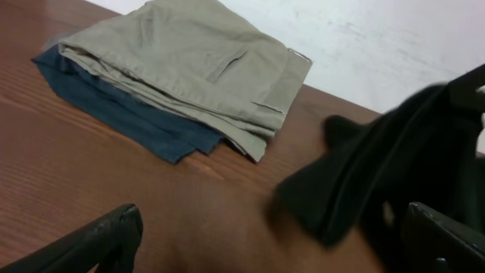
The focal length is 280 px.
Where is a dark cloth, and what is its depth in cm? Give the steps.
Location: (170, 134)
Edge pixels: (33, 61), (204, 153)
Apparent size = √((204 − 33)² + (153 − 61)²) = 194 px
Real size ≈ 22.0 cm
Distance = focal length × real size ÷ apparent size = 280 × 22.0 ÷ 194 = 31.8 cm
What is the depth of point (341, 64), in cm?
56.3
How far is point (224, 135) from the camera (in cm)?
32.1
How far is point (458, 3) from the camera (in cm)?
48.3
